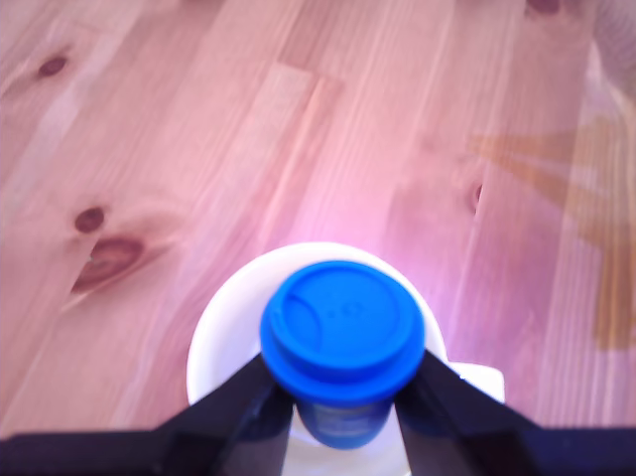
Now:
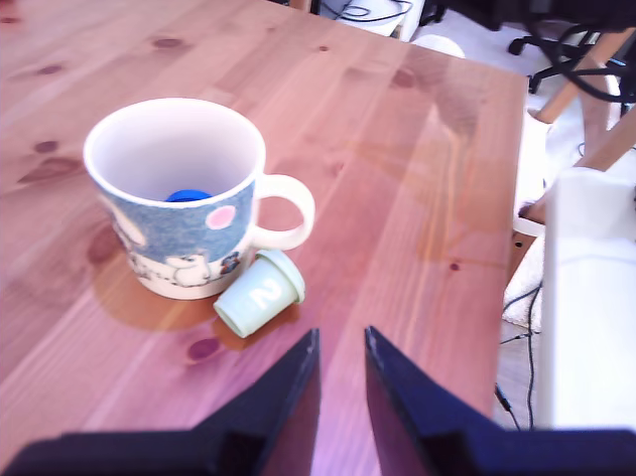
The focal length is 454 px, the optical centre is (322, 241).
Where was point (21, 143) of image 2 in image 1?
[56, 218]
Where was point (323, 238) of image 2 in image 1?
[472, 329]
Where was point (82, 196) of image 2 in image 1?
[159, 303]
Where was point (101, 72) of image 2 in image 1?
[122, 60]
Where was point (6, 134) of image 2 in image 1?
[32, 204]
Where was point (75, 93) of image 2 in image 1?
[98, 108]
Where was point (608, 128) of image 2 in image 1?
out of view
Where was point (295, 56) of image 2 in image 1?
out of view
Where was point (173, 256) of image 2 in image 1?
out of view
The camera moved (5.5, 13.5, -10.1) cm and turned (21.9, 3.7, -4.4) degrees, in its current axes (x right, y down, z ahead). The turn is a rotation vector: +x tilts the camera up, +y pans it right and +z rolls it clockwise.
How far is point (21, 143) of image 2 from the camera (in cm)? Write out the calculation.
Match in image 1: (56, 218)
Lens distortion: small
Corrected for the turn = (56, 218) rotated by (-21.9, -3.7, 4.4) degrees = (-4, 376)
Parallax in y = 376 - 143 = 233 px
Pixels from centre = 376 - 241 = 135 px
Depth = (focal length × move down - pixels from centre × move ahead) / parallax = (454 × 13.5 - 135 × (-10.1)) / 233 = (6129 - (-1363.5)) / 233 = 7492.5 / 233 = 32.2 cm
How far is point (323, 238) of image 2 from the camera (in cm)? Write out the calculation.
Match in image 1: (472, 329)
Lens distortion: small
Corrected for the turn = (472, 329) rotated by (-21.9, -3.7, 4.4) degrees = (447, 543)
Parallax in y = 543 - 238 = 305 px
Pixels from centre = 543 - 241 = 302 px
Depth = (focal length × move down - pixels from centre × move ahead) / parallax = (454 × 13.5 - 302 × (-10.1)) / 305 = (6129 - (-3050.2)) / 305 = 9179.2 / 305 = 30.1 cm
